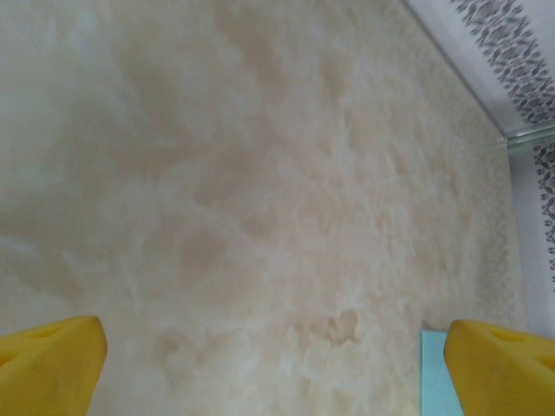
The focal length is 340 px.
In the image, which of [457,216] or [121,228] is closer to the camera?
[121,228]

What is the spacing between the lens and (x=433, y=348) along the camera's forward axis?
1.198ft

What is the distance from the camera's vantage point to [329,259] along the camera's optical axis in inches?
10.56

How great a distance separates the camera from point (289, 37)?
27.8 centimetres

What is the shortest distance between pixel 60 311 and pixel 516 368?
0.517ft

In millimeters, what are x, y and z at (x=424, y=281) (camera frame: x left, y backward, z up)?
(-169, -377, -78)

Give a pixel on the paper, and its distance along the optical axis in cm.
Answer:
[433,374], 35.7 cm

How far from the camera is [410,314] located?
344 millimetres

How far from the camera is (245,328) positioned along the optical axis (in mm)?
205

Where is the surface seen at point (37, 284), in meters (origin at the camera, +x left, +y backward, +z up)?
(0.096, -0.139, -0.030)

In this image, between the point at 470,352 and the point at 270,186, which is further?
the point at 270,186

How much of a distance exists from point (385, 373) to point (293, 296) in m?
0.135

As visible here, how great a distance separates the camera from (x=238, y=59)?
0.235m

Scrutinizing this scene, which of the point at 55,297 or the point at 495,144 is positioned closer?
the point at 55,297

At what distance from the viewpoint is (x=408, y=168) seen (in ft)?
1.283

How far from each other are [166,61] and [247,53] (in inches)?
2.73

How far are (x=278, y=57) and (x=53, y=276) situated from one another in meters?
0.215

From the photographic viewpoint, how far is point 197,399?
0.177m
